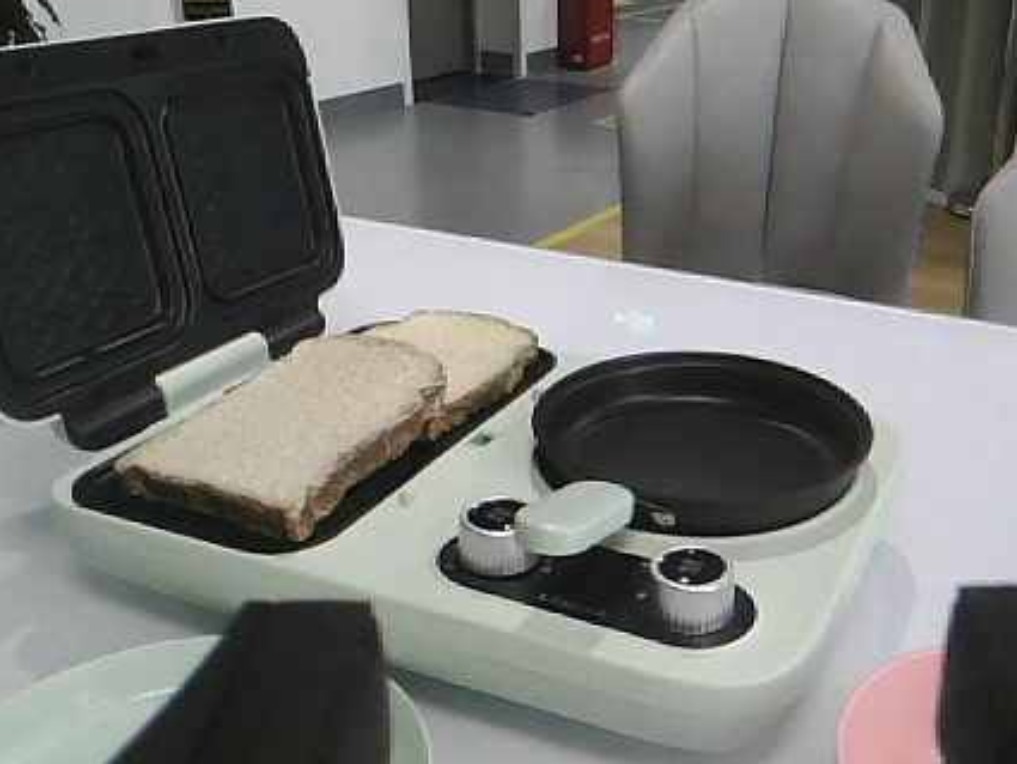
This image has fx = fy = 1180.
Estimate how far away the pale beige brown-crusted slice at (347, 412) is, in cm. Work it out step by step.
True size ≈ 13.3 cm
Opposite edges: (195, 509), (434, 357)
Size in pixels = √((434 - 195)² + (509 - 357)²) = 283 px
Distance = focal length · true size / size in pixels = 1180 · 13.3 / 283 = 55.5 cm
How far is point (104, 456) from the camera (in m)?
0.563
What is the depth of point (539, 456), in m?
0.552
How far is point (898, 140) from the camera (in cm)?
169.4
